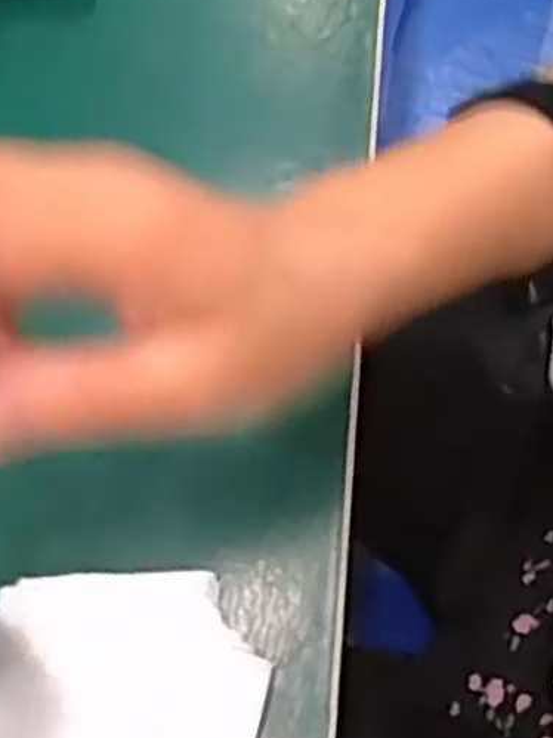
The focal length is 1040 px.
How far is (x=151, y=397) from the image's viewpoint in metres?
0.246

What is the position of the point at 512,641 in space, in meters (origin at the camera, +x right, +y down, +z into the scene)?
(0.087, 0.101, 0.397)

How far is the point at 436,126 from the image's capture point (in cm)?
129.0

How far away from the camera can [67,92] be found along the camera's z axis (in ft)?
1.544

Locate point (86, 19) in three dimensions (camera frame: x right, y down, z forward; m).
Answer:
(-0.087, -0.160, 0.467)

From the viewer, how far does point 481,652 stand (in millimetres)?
407

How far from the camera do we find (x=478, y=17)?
51.55 inches

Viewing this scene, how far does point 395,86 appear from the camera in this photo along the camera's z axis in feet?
4.134

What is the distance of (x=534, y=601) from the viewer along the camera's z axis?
40.1 cm

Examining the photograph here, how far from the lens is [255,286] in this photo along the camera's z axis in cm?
25.2

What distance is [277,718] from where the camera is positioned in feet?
1.210
